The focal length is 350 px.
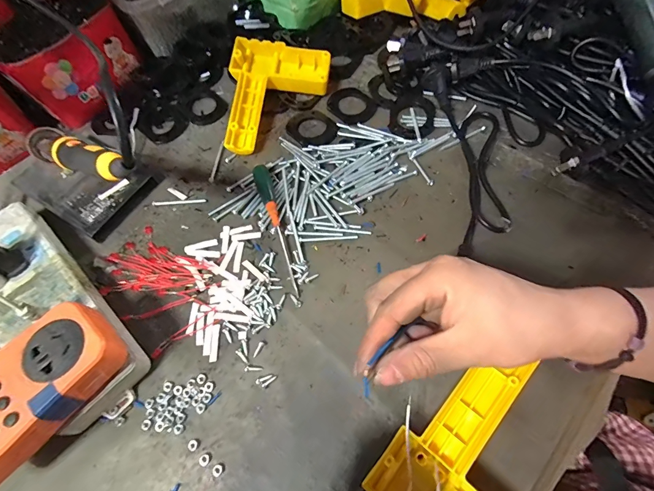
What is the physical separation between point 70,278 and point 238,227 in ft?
0.497

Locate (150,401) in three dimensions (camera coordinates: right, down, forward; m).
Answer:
(-0.143, 0.126, 0.282)

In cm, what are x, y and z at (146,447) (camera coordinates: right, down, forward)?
(-13.9, 15.6, 26.8)

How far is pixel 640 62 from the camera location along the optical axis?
1.128 ft

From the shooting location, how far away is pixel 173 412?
27.6cm

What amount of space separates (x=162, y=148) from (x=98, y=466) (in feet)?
1.050

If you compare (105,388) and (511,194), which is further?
(511,194)

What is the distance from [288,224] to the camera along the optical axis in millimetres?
347

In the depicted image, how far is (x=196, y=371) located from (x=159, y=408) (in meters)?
0.038

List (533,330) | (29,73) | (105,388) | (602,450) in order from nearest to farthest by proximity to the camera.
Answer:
(533,330) < (105,388) < (602,450) < (29,73)

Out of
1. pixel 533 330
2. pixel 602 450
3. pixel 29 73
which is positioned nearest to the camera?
pixel 533 330

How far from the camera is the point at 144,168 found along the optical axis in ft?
1.285

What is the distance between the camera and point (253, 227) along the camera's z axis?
1.151ft

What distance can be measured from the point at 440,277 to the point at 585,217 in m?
0.242

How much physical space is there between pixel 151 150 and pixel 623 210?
1.648ft

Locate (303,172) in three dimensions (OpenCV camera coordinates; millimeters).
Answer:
(-25, -78, 374)

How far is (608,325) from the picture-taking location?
18.4 centimetres

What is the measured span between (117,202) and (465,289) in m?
0.345

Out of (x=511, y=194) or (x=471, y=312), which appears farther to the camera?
(x=511, y=194)

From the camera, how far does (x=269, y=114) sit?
421 millimetres

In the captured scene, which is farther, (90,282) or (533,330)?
(90,282)

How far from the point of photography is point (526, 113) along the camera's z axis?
0.393 meters

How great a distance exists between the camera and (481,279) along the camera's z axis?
185 mm
